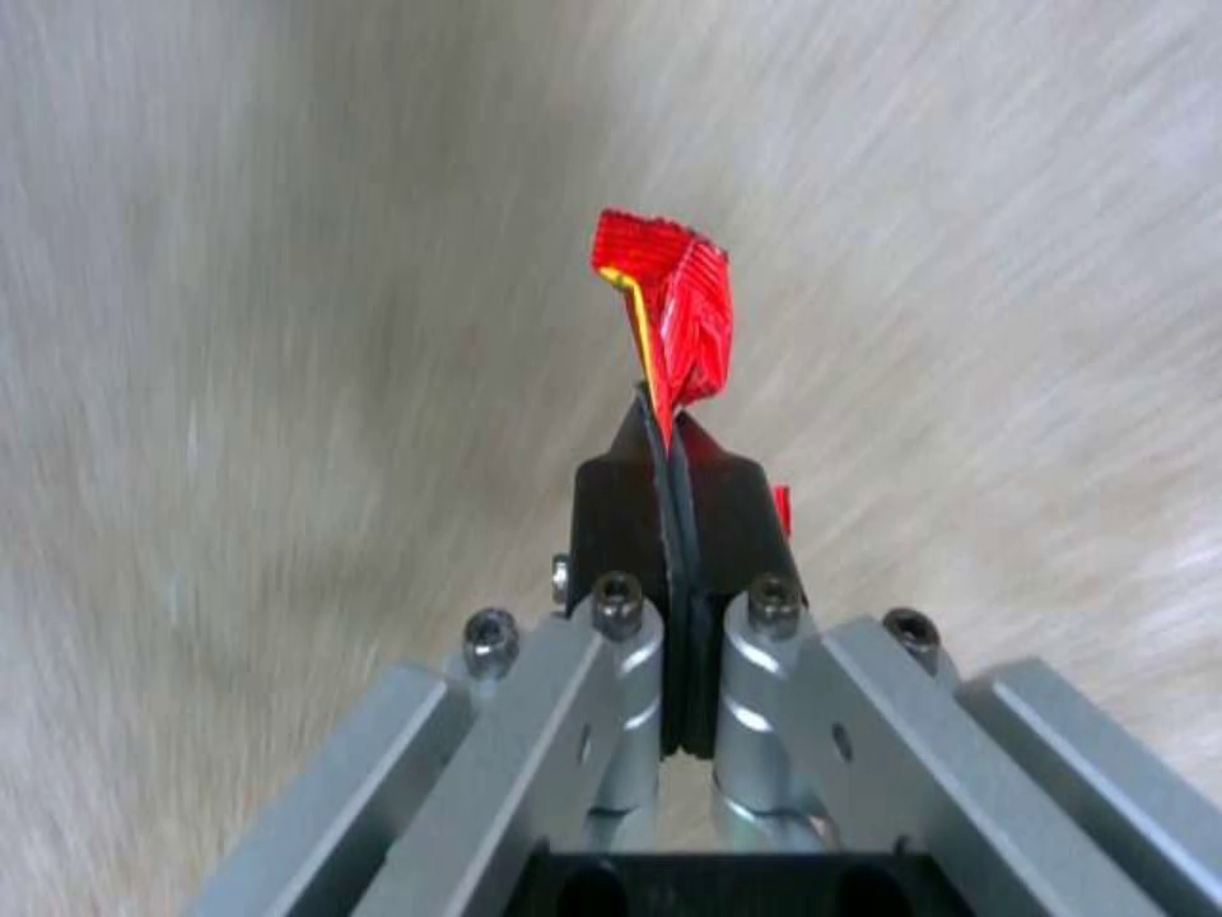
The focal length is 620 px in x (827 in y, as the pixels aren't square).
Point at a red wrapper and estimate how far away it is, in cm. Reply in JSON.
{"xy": [671, 317], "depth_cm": 12.6}
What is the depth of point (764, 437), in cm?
23.9
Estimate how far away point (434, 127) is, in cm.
26.0
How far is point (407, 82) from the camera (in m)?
0.26
